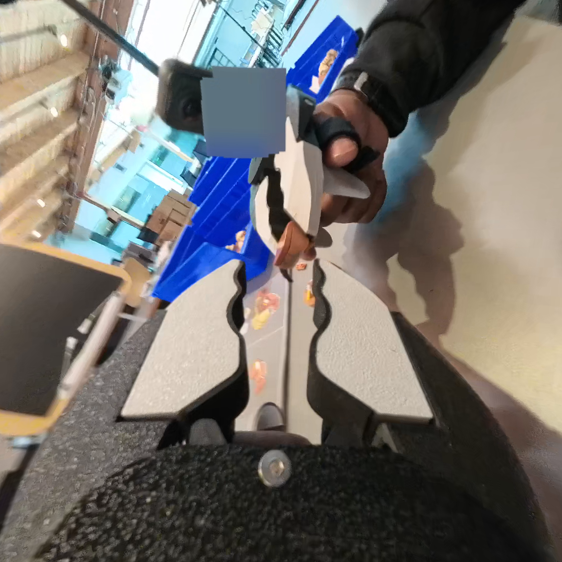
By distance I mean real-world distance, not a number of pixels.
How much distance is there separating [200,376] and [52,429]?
1.26 inches

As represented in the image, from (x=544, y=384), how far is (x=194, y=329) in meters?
0.157

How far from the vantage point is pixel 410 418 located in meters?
0.061

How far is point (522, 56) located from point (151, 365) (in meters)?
0.335

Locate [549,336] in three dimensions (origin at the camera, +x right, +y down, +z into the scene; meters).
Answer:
(0.129, 0.027, 0.130)

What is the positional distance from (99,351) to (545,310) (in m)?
0.631

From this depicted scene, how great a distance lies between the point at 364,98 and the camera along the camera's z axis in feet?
0.775

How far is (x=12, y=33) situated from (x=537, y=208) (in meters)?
5.607

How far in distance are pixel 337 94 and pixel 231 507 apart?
11.28 inches

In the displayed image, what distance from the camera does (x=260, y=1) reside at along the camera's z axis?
4.559m

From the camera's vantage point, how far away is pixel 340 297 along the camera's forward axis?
9.9 cm

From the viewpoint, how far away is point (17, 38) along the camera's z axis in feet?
11.390

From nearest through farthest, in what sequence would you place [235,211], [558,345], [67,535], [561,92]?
[67,535] < [558,345] < [561,92] < [235,211]

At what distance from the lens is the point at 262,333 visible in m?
0.336

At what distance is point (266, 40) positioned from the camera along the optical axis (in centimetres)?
442.8

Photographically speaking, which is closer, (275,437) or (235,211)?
(275,437)

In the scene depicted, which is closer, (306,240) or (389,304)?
(306,240)

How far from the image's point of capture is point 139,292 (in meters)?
2.014

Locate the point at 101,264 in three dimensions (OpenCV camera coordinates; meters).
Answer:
(-0.401, -0.036, 0.597)

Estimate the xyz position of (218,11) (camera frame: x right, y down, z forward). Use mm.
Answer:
(-1053, -4496, 4561)

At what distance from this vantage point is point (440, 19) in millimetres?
232

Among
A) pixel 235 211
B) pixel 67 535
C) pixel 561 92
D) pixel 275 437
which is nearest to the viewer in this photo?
pixel 67 535

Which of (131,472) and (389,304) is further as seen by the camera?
(389,304)
